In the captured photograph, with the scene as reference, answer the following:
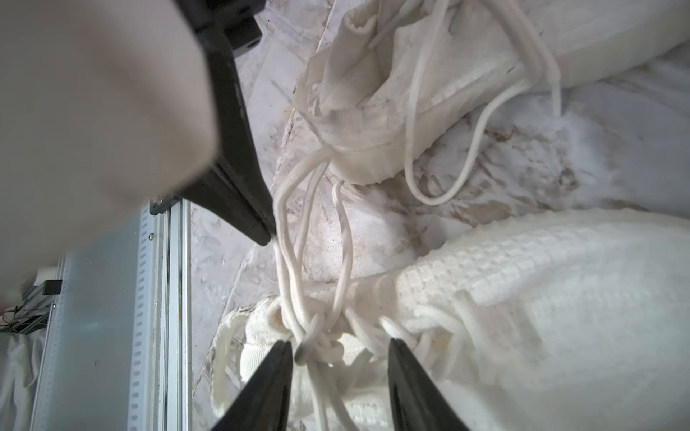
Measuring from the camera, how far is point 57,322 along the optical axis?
1.653ft

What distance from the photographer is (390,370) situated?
0.089 m

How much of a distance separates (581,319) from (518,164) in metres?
0.077

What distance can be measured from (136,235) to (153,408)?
9.07 inches

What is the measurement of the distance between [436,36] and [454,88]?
0.025 meters

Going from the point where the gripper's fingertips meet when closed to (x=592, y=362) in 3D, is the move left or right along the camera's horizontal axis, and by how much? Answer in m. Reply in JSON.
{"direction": "right", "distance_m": 0.097}

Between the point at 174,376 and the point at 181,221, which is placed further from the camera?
the point at 181,221

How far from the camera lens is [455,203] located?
0.150 meters

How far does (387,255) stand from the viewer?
0.167 m

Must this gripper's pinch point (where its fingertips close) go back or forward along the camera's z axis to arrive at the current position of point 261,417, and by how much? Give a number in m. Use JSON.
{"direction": "back", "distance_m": 0.030}

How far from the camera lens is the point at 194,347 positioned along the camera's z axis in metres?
0.258

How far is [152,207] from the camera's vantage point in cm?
35.3

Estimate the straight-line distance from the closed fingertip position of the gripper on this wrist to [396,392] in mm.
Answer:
23

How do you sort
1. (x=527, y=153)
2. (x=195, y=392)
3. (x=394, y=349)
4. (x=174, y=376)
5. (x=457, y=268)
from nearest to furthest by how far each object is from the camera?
(x=394, y=349) < (x=457, y=268) < (x=527, y=153) < (x=195, y=392) < (x=174, y=376)

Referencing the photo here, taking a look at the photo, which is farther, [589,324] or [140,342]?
[140,342]

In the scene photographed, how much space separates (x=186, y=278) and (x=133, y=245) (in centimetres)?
16.8

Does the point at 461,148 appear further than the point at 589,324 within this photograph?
Yes

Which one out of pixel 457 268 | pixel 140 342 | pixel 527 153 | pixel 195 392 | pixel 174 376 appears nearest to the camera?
pixel 457 268

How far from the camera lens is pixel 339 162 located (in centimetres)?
15.7

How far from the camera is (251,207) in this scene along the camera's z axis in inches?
3.80

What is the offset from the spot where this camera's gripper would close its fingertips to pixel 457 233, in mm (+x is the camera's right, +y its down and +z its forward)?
(70, -39, 51)

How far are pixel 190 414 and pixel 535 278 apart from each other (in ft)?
1.034

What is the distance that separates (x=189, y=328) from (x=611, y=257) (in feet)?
1.109

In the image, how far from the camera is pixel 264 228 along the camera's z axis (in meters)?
0.103

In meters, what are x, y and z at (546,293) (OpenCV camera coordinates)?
(0.084, 0.031, 0.098)

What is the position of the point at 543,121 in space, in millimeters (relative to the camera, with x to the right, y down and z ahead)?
(113, -48, 134)

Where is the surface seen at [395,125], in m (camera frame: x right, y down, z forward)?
(0.029, -0.043, 0.127)
